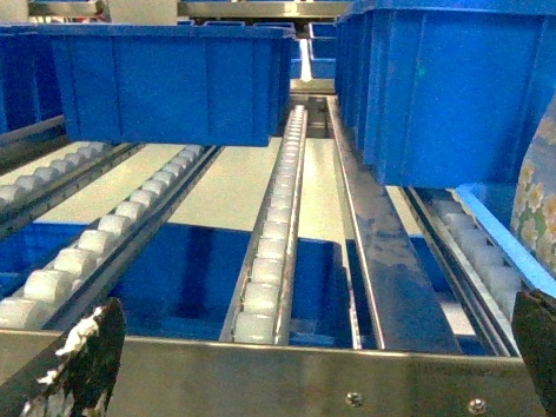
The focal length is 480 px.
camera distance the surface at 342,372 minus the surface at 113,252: -18.3 cm
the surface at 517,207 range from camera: 35.6 cm
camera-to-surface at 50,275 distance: 33.5 cm
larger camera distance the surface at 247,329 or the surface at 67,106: the surface at 67,106
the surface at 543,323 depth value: 9.1 cm
